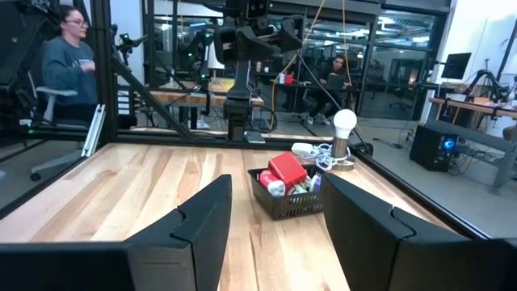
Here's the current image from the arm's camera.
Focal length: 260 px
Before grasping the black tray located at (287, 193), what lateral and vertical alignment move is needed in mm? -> 39 mm right, 179 mm down
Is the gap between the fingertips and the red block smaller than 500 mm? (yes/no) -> yes
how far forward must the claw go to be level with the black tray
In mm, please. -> around 296 mm
